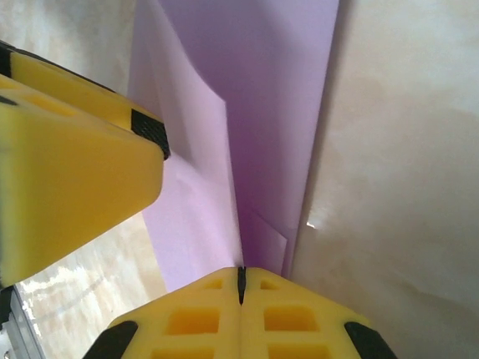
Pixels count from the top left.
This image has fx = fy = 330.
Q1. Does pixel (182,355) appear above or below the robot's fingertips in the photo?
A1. Below.

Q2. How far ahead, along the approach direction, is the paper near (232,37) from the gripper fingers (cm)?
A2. 4.1 centimeters.

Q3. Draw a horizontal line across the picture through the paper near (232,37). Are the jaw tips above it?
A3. No.

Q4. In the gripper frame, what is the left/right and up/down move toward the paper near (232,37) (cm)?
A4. Left 0.3 centimeters, then up 6.3 centimeters.

